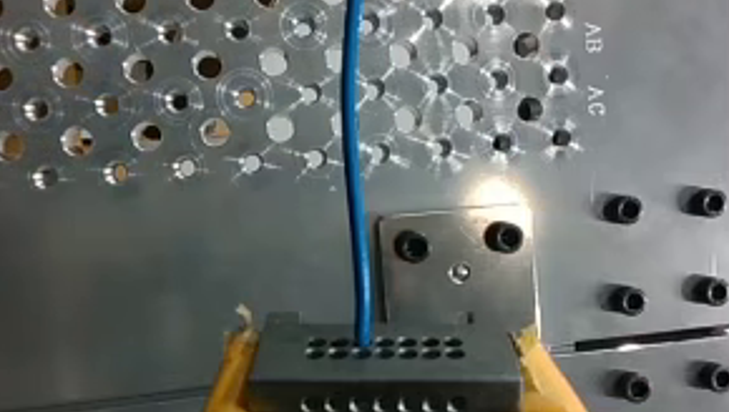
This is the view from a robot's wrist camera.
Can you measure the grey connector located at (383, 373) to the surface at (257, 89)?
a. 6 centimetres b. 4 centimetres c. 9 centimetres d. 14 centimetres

d

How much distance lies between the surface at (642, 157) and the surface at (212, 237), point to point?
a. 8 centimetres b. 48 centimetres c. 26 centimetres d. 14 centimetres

d

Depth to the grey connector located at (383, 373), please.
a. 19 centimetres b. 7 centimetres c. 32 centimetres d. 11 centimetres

d

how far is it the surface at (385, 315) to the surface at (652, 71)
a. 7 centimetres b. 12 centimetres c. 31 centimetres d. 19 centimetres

b

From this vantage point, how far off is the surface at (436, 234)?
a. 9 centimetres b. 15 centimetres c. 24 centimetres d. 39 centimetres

c

